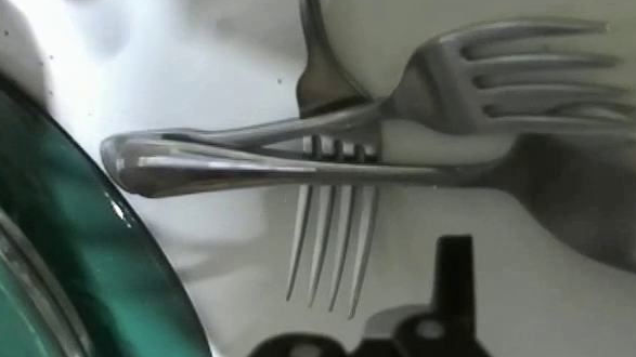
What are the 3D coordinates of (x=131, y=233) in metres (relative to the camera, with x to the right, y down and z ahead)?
(-0.059, 0.018, 0.274)

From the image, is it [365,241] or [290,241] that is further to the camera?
[290,241]

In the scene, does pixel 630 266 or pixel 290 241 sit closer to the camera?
pixel 630 266

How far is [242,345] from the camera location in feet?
0.92

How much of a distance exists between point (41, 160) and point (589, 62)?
187mm

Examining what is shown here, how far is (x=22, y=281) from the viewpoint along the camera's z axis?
0.28 m

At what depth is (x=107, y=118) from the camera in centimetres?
25.9

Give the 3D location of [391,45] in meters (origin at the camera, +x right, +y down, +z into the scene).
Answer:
(0.017, -0.031, 0.184)

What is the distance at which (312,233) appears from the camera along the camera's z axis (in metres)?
0.23

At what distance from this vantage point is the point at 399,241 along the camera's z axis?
21.4 cm

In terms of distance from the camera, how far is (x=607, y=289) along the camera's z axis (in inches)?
7.17

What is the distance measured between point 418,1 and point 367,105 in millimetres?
31

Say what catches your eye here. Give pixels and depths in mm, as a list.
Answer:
- silver spoon (634, 205): 162 mm

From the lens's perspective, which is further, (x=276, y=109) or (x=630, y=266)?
(x=276, y=109)

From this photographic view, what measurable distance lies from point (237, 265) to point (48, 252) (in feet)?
0.23

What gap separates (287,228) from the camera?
237 mm

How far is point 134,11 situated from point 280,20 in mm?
49

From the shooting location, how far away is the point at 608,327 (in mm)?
187
